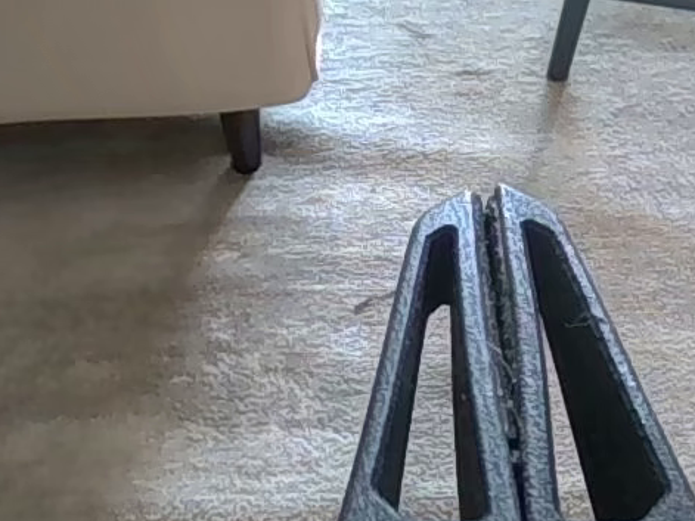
Which object, point <365, 346> or point <222, 213>, has more distance to the camera? -> point <222, 213>
Please tell me the depth of point <98, 496> as seen from the camera. (in inches) Round it. -> 33
How far away from the viewer does point <669, 61> sit? (in inches) Round it. -> 46
What is the direct line distance between point <365, 346> and point <222, 213>? (in inches) Round it. -> 10
